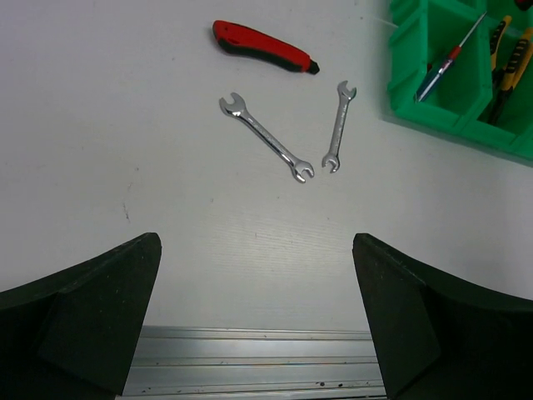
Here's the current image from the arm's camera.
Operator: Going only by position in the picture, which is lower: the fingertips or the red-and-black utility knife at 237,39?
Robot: The fingertips
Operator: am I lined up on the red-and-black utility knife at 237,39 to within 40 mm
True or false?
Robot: False
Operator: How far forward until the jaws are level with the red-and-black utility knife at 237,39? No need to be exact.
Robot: 0.35 m
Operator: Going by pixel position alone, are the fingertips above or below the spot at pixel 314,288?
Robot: Above
